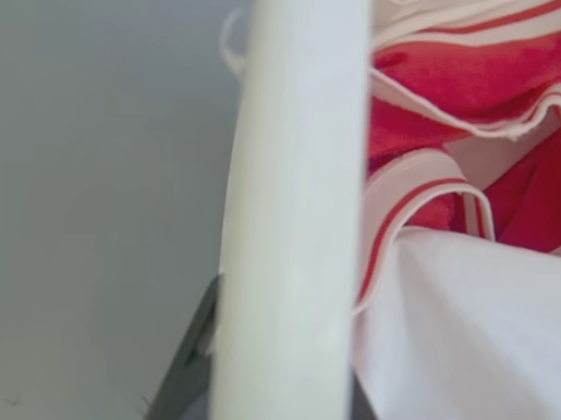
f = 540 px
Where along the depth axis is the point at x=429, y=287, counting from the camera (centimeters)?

13.7 centimetres.

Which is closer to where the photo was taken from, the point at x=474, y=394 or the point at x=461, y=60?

The point at x=474, y=394.

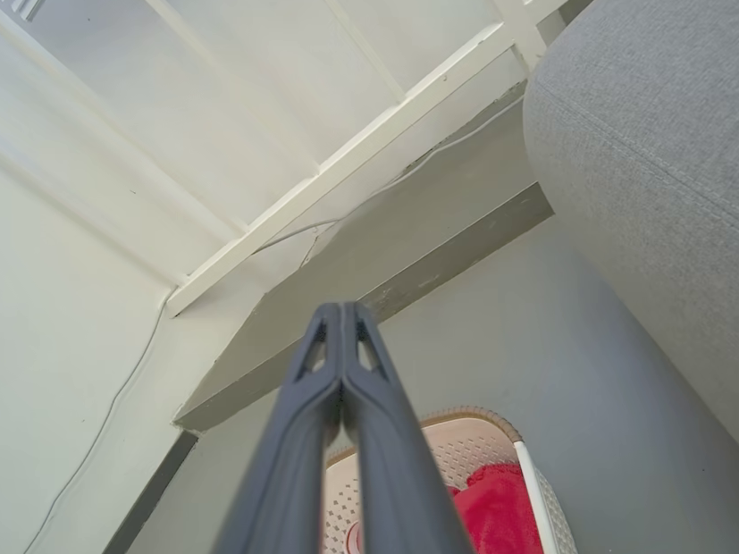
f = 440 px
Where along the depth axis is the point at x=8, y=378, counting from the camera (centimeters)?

75.1 centimetres.

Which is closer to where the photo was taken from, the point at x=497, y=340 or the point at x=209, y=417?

The point at x=497, y=340.

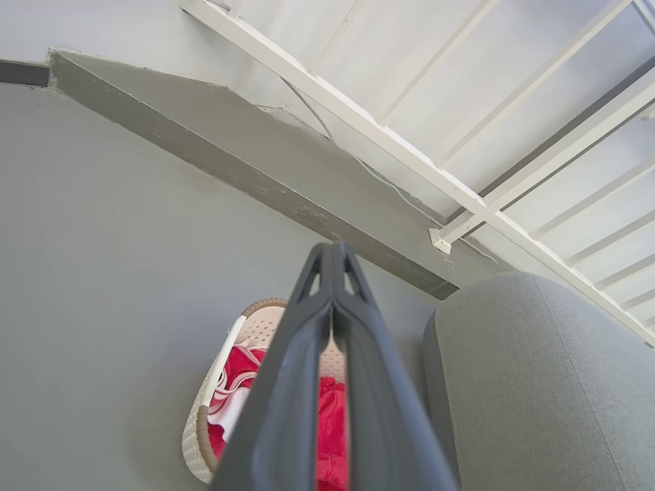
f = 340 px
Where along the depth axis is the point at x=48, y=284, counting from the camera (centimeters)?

43.2 centimetres.

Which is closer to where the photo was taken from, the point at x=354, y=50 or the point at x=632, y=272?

The point at x=354, y=50.

